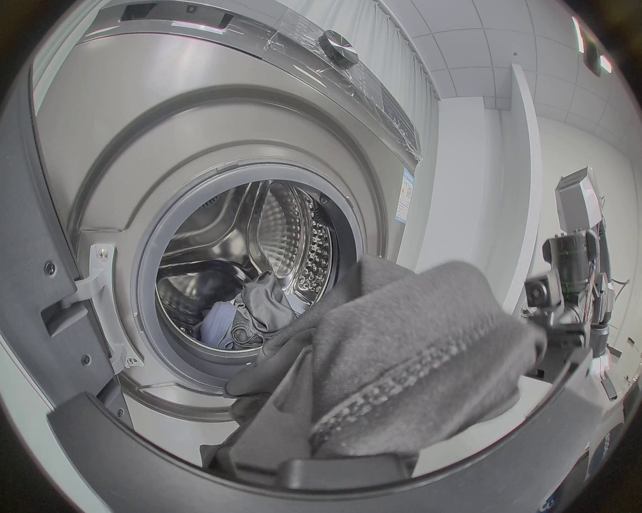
[request] Range to the point at column 464, row 170?
[reply] The depth is 70.7 inches.
[request] Range to the point at column 242, row 134?
[reply] The depth is 5.1 inches.
[request] Range to the point at column 417, row 262?
[reply] The depth is 90.7 inches.
[request] Range to the point at column 341, row 263?
[reply] The depth is 12.5 inches.
